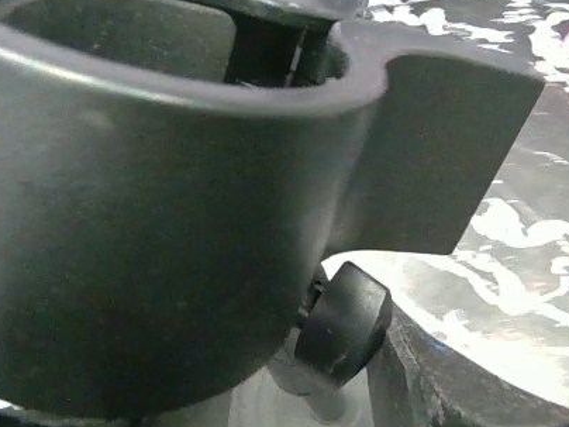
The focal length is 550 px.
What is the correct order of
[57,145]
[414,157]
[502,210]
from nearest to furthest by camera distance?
[57,145] → [414,157] → [502,210]

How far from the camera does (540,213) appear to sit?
32.1 centimetres

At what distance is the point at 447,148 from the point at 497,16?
0.338 meters

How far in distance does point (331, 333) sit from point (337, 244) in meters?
0.020

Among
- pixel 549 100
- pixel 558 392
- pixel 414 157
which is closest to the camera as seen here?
pixel 414 157

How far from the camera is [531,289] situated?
0.302 meters

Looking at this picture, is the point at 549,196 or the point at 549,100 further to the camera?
the point at 549,100

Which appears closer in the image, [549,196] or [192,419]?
[192,419]

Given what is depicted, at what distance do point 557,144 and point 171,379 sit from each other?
338 millimetres

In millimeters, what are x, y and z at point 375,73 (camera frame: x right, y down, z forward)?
(11, -17, 66)

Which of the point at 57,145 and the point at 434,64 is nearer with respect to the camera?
the point at 57,145

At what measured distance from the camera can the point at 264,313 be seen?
0.067m

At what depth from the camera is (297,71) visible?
0.086 meters

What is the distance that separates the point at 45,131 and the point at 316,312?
7.2 centimetres

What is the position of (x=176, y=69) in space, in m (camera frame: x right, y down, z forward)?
(-0.015, -0.020, 0.079)

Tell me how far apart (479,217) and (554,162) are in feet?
0.207

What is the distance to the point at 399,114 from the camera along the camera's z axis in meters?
0.085

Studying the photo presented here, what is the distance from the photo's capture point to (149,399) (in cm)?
6.4

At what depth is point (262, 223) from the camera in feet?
0.185

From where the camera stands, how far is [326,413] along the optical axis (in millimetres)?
280

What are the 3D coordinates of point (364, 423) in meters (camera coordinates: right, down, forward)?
(0.041, 0.107, 0.277)

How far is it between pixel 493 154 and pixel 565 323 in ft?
0.787

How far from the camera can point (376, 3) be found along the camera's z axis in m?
0.389
